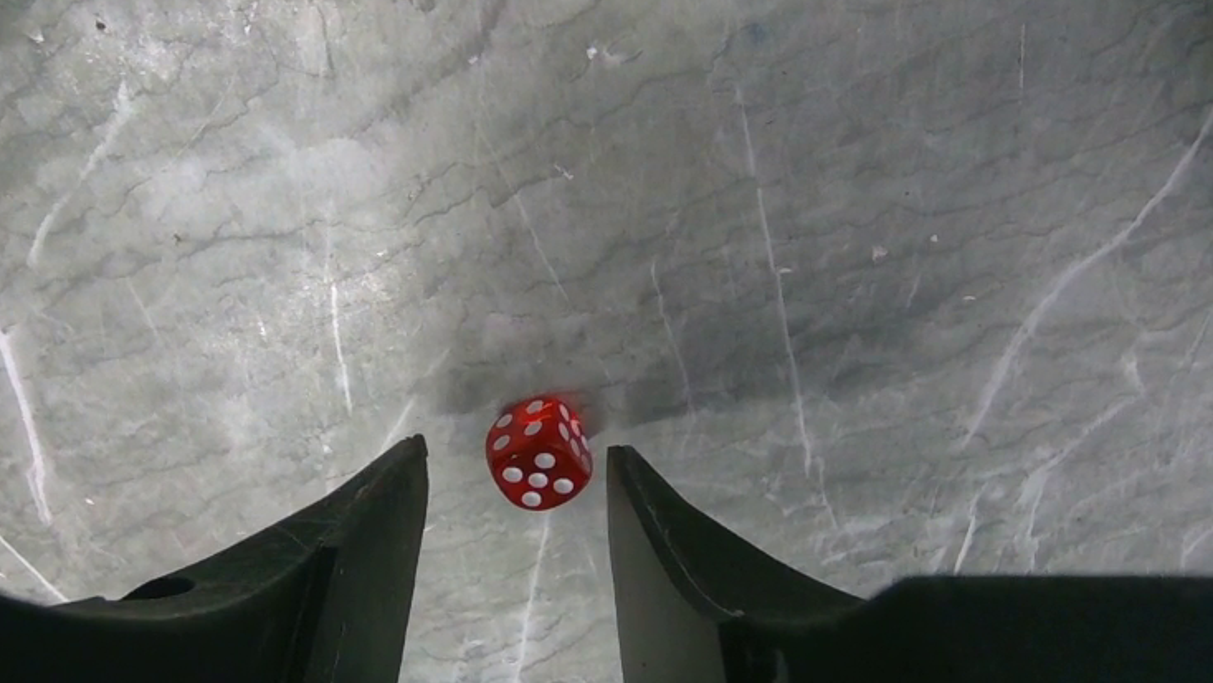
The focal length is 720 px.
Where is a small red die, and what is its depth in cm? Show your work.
Location: (536, 442)
Opposite edges: (521, 403), (556, 506)
Size in the image = sqrt((556 - 521)**2 + (506 - 403)**2) = 109 px
True size ~ 2.3 cm
Depth = focal length * true size / size in the image = 720 * 2.3 / 109 = 15.2 cm
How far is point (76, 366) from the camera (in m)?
0.160
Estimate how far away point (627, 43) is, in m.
0.121
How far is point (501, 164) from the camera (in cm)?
13.3
